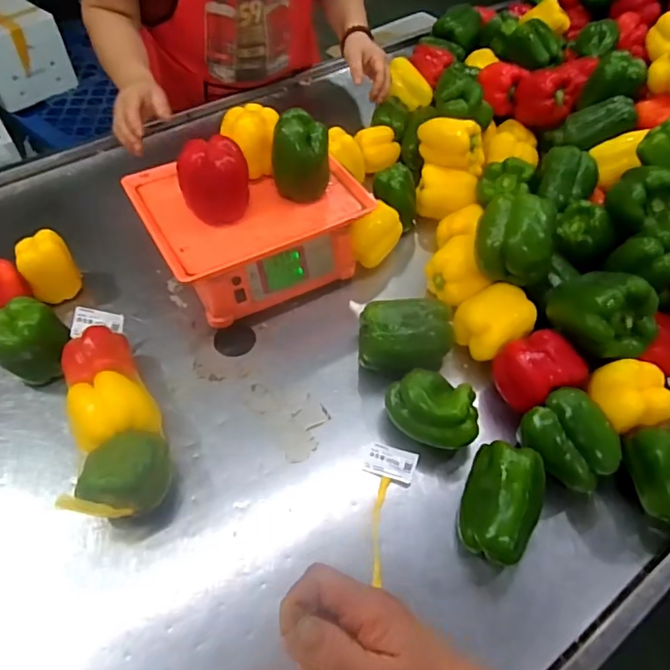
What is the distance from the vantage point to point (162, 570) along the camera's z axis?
1.805 ft

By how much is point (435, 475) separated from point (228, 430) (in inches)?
10.25

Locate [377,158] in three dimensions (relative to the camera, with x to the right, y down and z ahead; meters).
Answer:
(0.079, -0.327, 0.957)

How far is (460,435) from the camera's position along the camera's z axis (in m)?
0.595

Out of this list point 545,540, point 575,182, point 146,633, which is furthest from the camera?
point 575,182

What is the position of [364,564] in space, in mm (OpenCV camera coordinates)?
(32, 245, 551)

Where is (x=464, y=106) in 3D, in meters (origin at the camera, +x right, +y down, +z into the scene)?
(0.219, -0.386, 0.873)

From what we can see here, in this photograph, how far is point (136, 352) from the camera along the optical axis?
70.5cm

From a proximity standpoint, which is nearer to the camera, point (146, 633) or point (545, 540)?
point (146, 633)

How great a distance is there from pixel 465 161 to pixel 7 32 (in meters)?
2.097

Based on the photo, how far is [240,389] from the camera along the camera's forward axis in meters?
0.681

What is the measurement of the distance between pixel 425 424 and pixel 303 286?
0.939 ft

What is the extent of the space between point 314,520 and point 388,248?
0.427 metres

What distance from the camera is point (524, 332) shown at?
0.672m

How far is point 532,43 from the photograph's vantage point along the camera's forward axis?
40.95 inches

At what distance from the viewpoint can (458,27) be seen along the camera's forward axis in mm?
1157

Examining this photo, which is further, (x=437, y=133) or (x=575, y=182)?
(x=437, y=133)

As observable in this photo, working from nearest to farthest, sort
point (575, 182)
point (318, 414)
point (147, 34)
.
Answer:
point (318, 414) < point (575, 182) < point (147, 34)

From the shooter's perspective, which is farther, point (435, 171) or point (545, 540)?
point (435, 171)

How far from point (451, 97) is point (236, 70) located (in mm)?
427

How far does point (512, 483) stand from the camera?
543 mm

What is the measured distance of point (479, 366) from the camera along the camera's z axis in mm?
706

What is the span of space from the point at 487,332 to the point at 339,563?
0.335 metres
